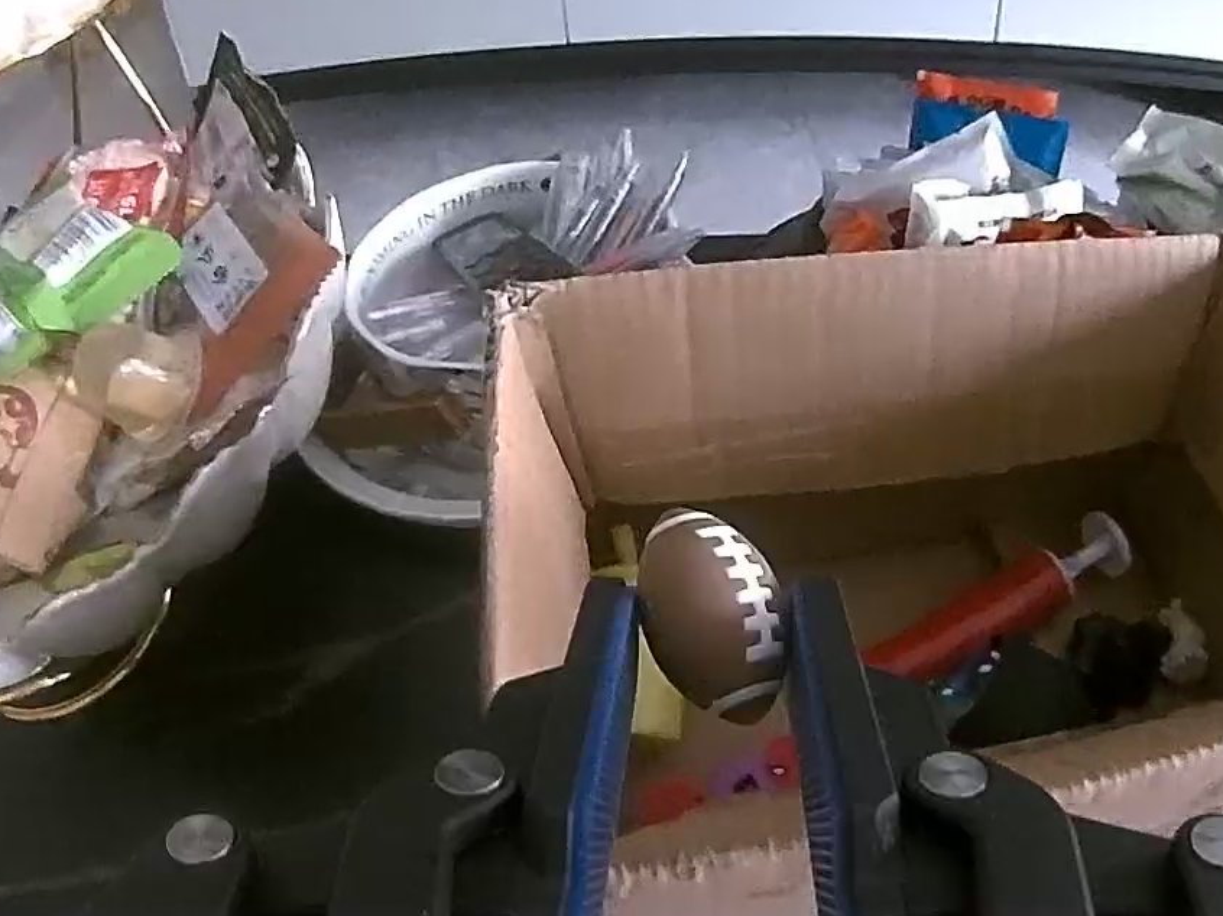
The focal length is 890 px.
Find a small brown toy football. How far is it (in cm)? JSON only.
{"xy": [710, 593], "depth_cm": 11.6}
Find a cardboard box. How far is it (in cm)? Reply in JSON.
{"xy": [895, 416], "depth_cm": 25.7}
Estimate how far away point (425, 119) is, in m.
1.495
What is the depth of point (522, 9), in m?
1.213
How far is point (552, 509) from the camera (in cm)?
22.4
